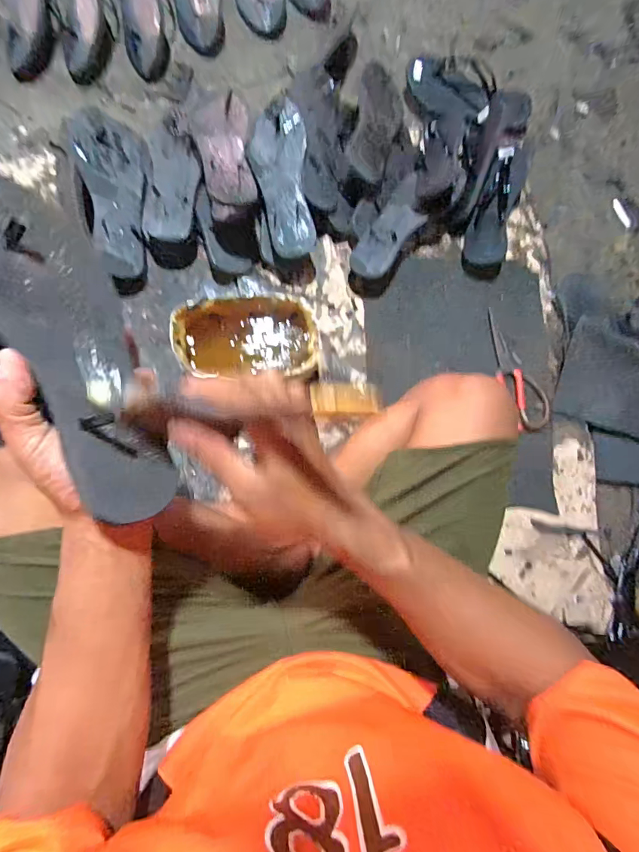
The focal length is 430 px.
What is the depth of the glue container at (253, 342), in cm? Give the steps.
Edge pixels: (169, 333), (318, 337)
Real size ≈ 22.1 cm
Size in the image = √((318 - 169)² + (337 - 333)²) = 149 px
Depth = focal length · real size / size in the image = 430 · 22.1 / 149 = 63.8 cm
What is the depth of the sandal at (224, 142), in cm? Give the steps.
Edge pixels: (216, 95), (228, 206)
Real size ≈ 16.0 cm
Size in the image = √((228 - 216)² + (206 - 95)²) = 112 px
Depth = focal length · real size / size in the image = 430 · 16.0 / 112 = 61.4 cm
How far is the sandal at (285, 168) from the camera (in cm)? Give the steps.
Edge pixels: (277, 99), (292, 261)
Real size ≈ 24.5 cm
Size in the image = √((292 - 277)² + (261 - 99)²) = 163 px
Depth = focal length · real size / size in the image = 430 · 24.5 / 163 = 64.6 cm
